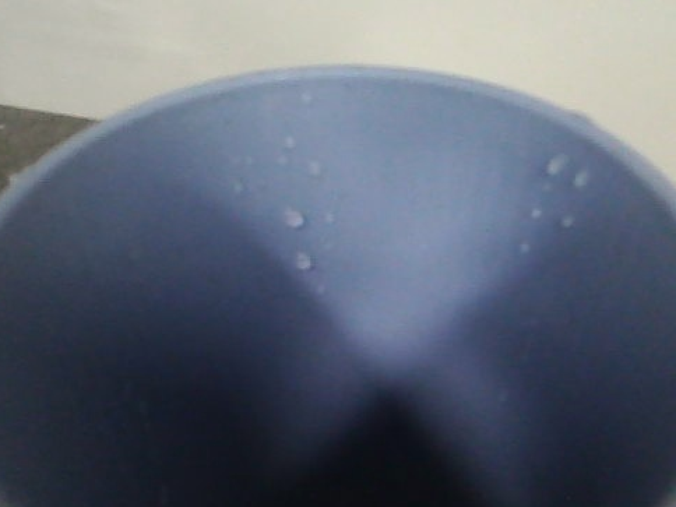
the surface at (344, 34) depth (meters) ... 0.384
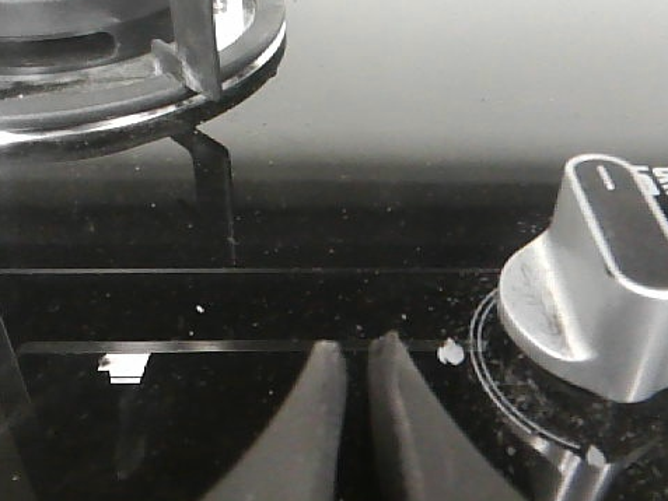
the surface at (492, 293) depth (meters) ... 0.178
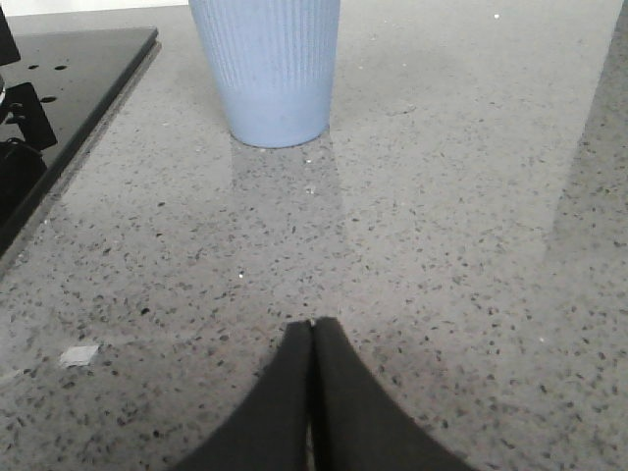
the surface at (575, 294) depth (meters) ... 0.166
